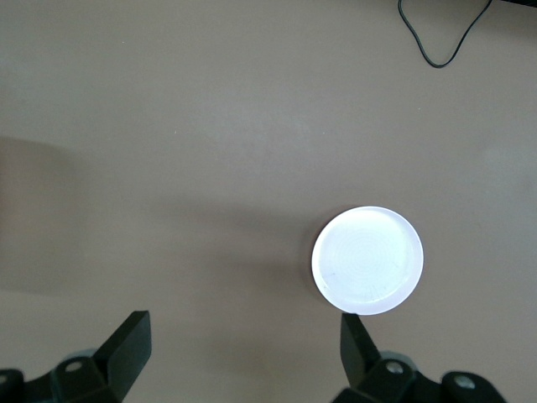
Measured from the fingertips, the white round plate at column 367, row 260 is 42.5 cm away.
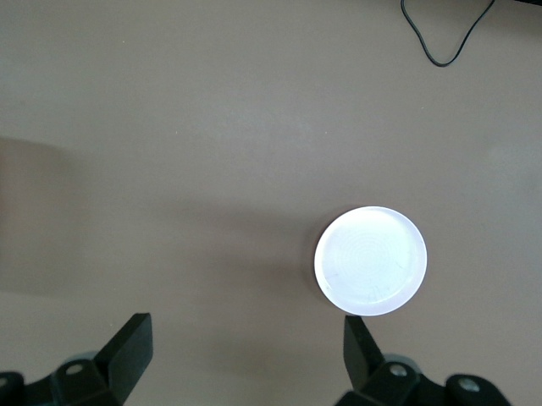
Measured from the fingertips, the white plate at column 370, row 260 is 42.4 cm away.
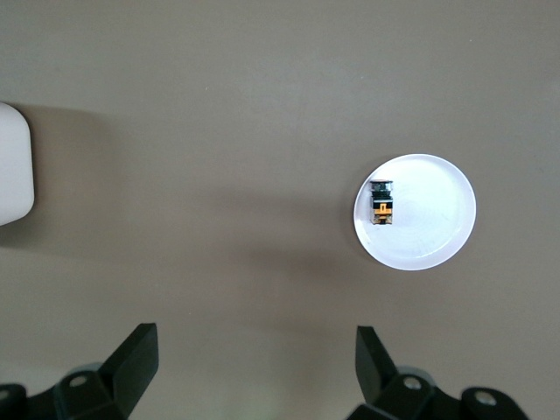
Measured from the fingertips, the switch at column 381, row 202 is 38.3 cm away.
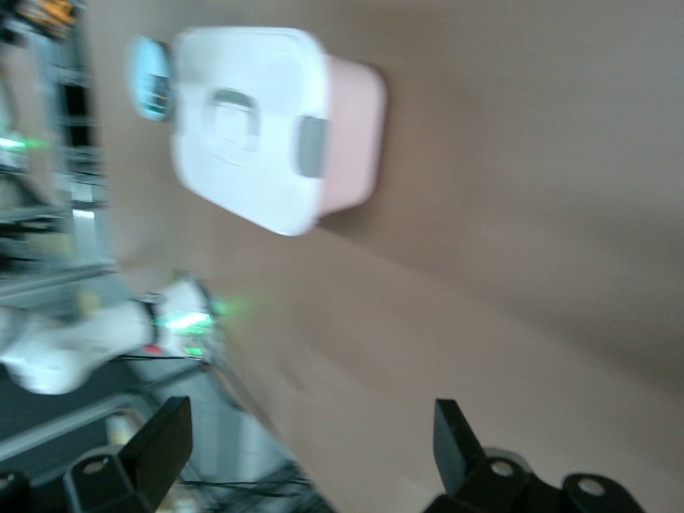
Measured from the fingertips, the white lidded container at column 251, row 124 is 44.4 cm away.
